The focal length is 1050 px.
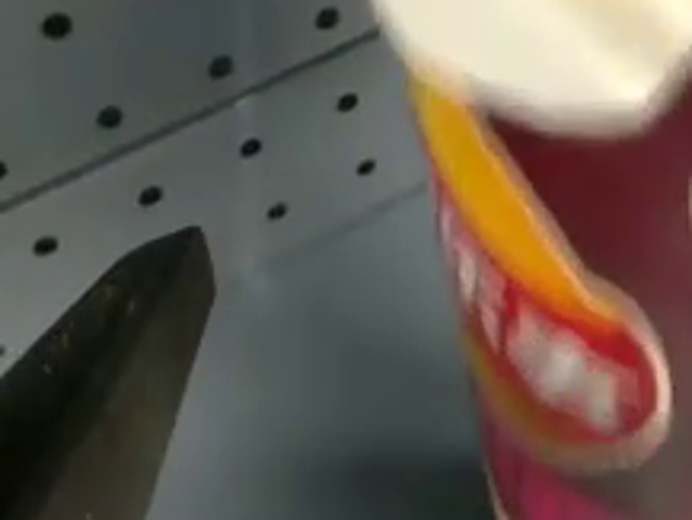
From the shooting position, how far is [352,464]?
0.230 m

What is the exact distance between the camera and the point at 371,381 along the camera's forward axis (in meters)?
0.242

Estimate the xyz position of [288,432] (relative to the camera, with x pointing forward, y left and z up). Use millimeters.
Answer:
(236, 12, -38)

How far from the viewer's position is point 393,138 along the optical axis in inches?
10.22

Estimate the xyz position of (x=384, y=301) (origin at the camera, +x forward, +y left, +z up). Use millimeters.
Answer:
(252, -10, -10)

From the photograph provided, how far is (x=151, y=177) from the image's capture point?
23.3cm

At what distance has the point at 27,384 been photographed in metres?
0.101

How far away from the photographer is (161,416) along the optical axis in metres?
0.115

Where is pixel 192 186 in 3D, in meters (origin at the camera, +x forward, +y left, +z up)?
(0.241, 0.032, 0.016)

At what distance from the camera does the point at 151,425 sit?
0.111 m

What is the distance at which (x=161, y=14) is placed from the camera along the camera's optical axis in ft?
0.675

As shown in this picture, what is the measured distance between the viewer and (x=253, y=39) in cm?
22.0
